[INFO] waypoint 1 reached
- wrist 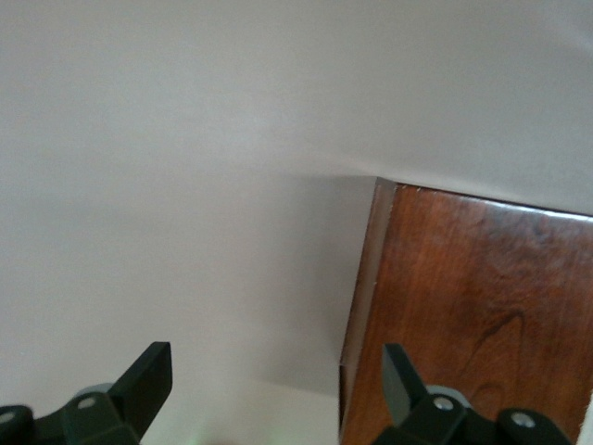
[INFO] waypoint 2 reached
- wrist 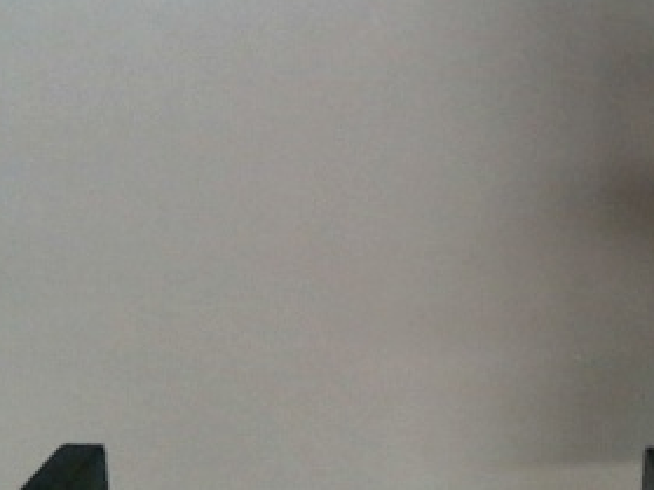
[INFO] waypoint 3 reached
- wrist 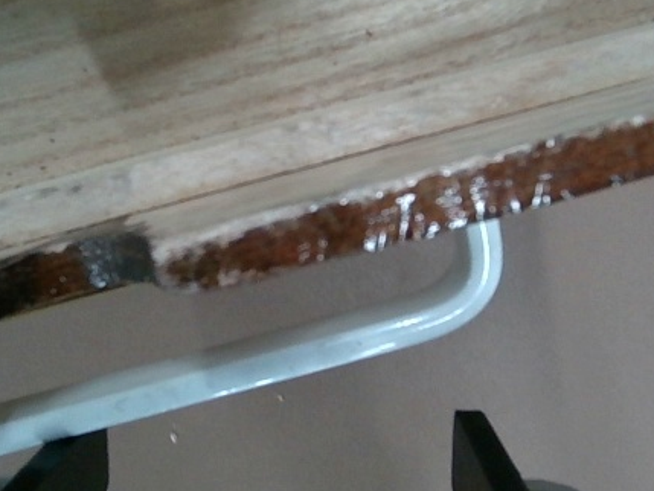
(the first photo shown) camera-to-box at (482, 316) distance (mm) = 393
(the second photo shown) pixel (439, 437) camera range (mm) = 685
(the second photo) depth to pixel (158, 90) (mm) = 640
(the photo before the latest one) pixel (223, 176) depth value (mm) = 651
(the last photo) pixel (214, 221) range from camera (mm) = 101
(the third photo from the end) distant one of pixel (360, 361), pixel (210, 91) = pixel (210, 91)
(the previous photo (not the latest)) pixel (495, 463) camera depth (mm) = 684
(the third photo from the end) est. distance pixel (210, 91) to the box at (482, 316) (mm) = 519
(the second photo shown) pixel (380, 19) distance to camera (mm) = 598
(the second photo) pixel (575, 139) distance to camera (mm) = 600
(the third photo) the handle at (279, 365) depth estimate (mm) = 143
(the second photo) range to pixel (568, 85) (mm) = 590
